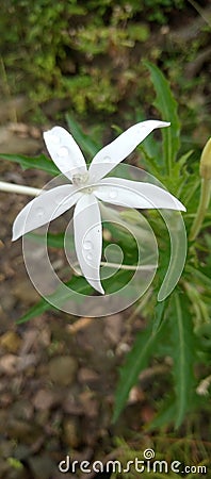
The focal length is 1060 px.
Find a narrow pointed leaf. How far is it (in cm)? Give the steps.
Location: (166, 114)
Endpoints: (155, 65), (169, 172)
Apparent size = sqrt((169 - 155)**2 + (172 - 65)**2) = 108 px
True size ~ 5.5 cm
Distance from the camera = focal length * true size / apparent size = 1060 * 5.5 / 108 = 54.0 cm
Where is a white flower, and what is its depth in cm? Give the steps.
Location: (92, 193)
Endpoints: (13, 240), (158, 122)
Apparent size = sqrt((158 - 13)**2 + (240 - 122)**2) = 187 px
True size ~ 7.6 cm
Distance from the camera = focal length * true size / apparent size = 1060 * 7.6 / 187 = 43.1 cm
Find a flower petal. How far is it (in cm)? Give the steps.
Location: (88, 238)
Endpoints: (85, 194), (95, 288)
Apparent size = sqrt((95 - 85)**2 + (288 - 194)**2) = 95 px
True size ~ 3.8 cm
Distance from the camera = focal length * true size / apparent size = 1060 * 3.8 / 95 = 42.4 cm
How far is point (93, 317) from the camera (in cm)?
73.0
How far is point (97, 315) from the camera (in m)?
0.729
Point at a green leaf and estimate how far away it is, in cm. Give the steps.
Location: (182, 354)
Endpoints: (176, 292), (181, 423)
Apparent size = sqrt((181 - 176)**2 + (423 - 292)**2) = 131 px
True size ~ 6.7 cm
Distance from the camera = focal length * true size / apparent size = 1060 * 6.7 / 131 = 54.2 cm
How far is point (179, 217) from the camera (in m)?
0.495
